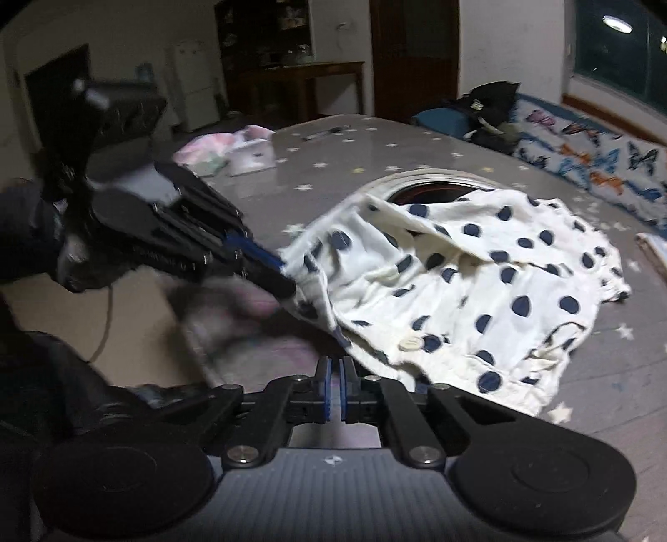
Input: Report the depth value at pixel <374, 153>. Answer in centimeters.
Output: Somewhere near 62.2 cm.
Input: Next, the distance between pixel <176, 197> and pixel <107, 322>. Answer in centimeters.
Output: Around 144.3 cm, point to point.
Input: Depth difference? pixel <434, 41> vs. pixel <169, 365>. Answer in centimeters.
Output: That's about 80.7 cm.
